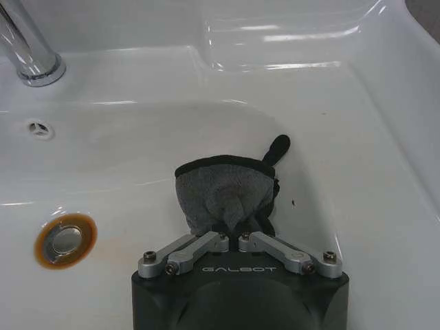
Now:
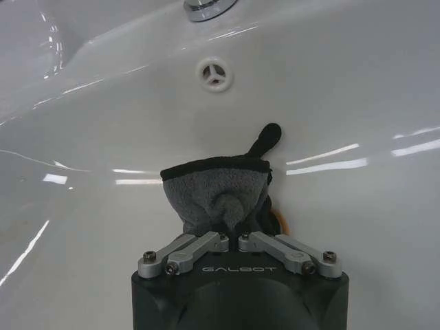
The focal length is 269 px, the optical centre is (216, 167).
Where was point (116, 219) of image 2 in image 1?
out of view
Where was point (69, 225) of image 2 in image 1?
out of view
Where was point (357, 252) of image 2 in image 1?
[130, 248]
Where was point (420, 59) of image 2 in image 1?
[161, 142]
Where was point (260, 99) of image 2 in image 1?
[74, 149]
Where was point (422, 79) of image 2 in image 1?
[164, 151]
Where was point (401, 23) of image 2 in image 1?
[147, 124]
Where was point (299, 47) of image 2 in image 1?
[96, 124]
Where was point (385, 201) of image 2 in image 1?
[151, 217]
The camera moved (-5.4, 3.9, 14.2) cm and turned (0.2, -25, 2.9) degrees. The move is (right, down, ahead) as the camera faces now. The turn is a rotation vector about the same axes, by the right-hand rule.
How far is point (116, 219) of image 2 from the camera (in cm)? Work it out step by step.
Match in image 1: out of view, so can't triangulate
Depth by eye ~ 28.4 cm
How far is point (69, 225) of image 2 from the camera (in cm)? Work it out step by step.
Match in image 1: out of view, so can't triangulate
Depth by eye ~ 30.3 cm
